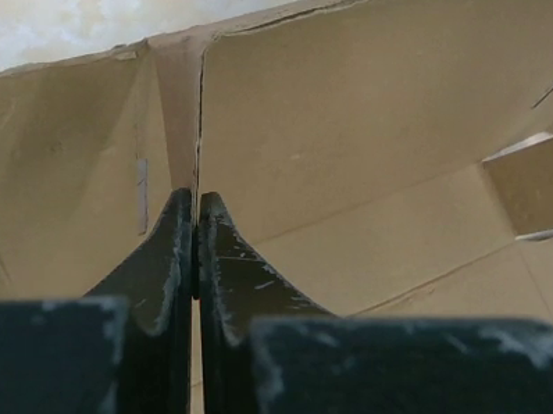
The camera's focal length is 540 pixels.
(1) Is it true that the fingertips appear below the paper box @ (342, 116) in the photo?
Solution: yes
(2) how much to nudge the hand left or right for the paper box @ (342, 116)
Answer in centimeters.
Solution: right by 6.8 cm
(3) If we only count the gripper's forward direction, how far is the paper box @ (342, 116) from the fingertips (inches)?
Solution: around 3.9 in
